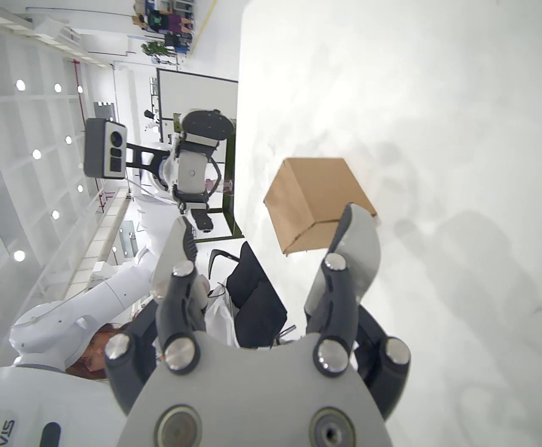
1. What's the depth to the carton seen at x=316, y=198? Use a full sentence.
From the lens, the carton seen at x=316, y=198 is about 198 mm away.
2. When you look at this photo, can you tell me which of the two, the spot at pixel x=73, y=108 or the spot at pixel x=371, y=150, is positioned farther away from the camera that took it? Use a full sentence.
Between the spot at pixel x=73, y=108 and the spot at pixel x=371, y=150, the object deeper in the scene is the spot at pixel x=73, y=108.
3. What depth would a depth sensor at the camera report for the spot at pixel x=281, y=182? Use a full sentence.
The depth at the spot at pixel x=281, y=182 is 230 mm.
